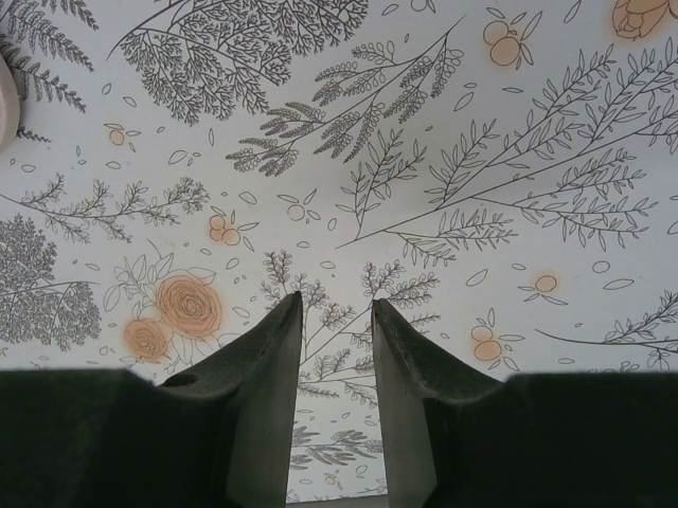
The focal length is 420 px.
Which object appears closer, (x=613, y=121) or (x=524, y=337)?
(x=613, y=121)

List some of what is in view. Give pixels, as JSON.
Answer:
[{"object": "tray", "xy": [6, 101]}]

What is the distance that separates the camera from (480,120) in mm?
164

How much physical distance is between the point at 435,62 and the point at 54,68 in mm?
173

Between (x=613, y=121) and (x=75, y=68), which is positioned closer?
(x=613, y=121)

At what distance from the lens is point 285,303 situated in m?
0.13

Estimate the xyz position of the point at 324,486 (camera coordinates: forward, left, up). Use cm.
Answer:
(25.8, 1.0, -14.6)

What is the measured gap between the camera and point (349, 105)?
0.565ft

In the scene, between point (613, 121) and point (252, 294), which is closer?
point (613, 121)

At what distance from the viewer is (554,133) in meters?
0.16

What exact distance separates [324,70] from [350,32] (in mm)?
17

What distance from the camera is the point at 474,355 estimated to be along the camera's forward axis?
7.99 inches

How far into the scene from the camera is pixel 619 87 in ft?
0.49

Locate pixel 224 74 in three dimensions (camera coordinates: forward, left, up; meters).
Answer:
(0.178, 0.050, 0.076)

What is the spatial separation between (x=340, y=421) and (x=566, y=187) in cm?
16.7

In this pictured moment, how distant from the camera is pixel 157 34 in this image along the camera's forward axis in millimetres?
177

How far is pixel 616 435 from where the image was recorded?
3.2cm
